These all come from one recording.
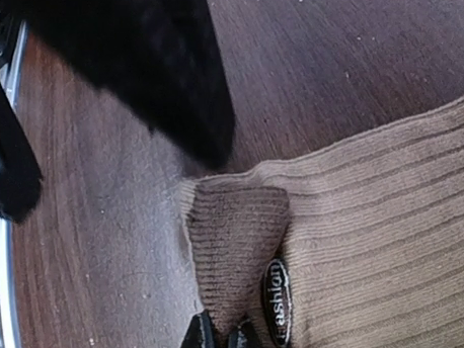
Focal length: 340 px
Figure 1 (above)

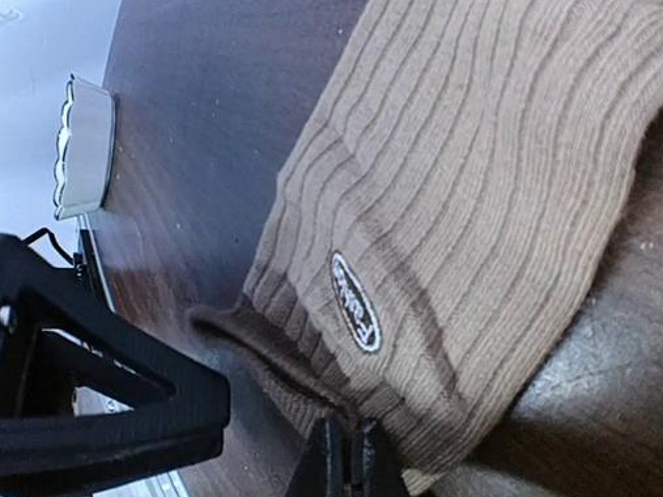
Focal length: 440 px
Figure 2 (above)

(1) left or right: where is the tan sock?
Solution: Right
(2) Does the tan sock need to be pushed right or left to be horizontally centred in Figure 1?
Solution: Left
